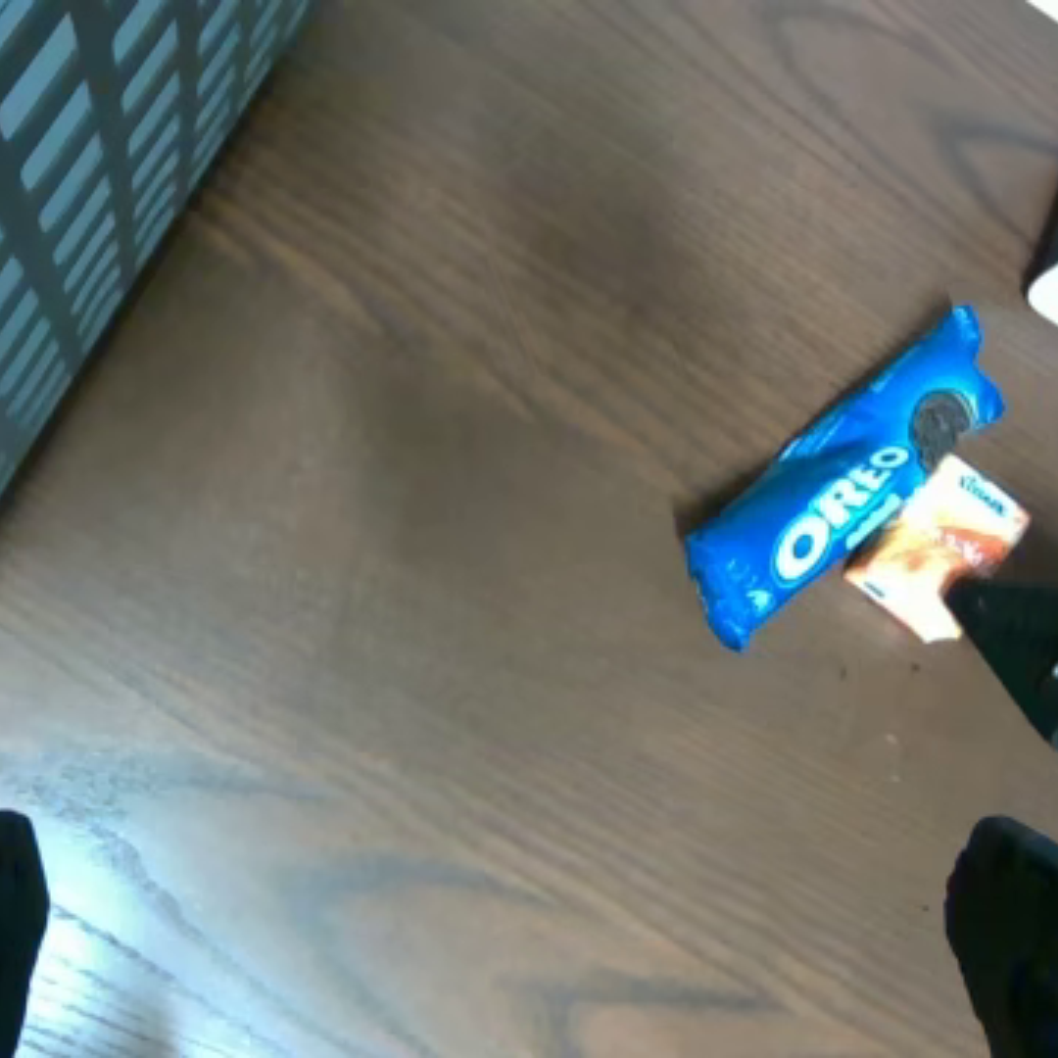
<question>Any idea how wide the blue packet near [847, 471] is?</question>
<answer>5.5 cm.</answer>
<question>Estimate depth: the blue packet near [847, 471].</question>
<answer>41.1 cm.</answer>
